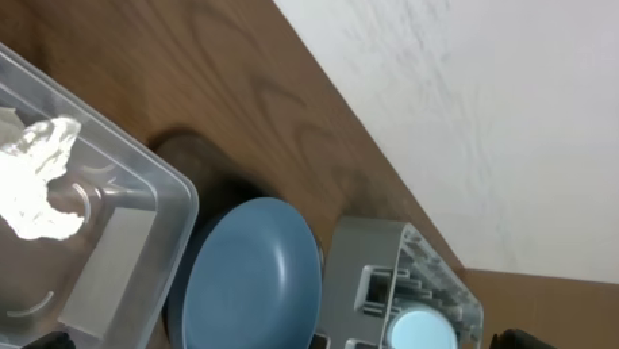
Query: Can you tell if the surface at (216,265) is closer to the camera than the surface at (580,107)?
Result: Yes.
Query: How far does the camera sit from the surface at (254,307)? In cm, please.
Result: 47.5
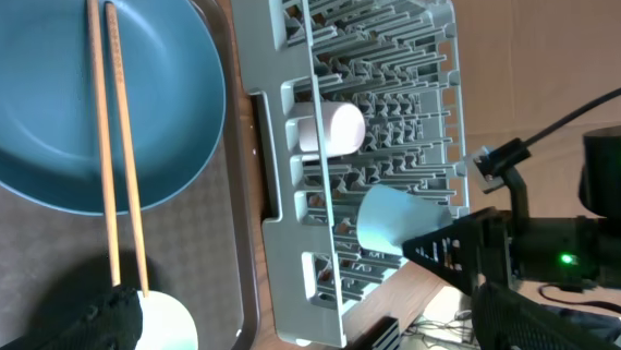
Query: Can you tell if the surface at (340,207) is closer to the camera than the surface at (317,128)?
Result: No.
Query: How far does the camera sit from the surface at (89,241)? In cm, please.
Result: 28.3
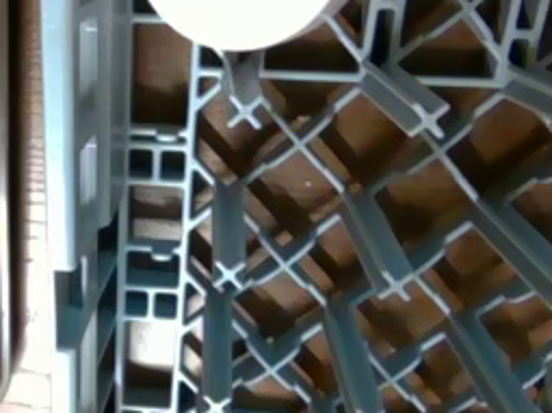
Query: How far does the camera sit from the surface at (74,353)? In cm, please.
Result: 23.1
